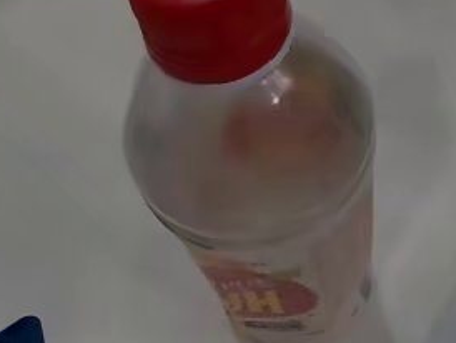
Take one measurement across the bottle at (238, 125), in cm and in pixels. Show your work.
Physical span: about 6.5 cm
Endpoints: (125, 128), (373, 123)
Span in pixels = sqrt((373 - 125)^2 + (128 - 123)^2) = 248 px
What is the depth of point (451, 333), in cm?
28.7
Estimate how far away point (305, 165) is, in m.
0.16
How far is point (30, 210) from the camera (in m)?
0.34
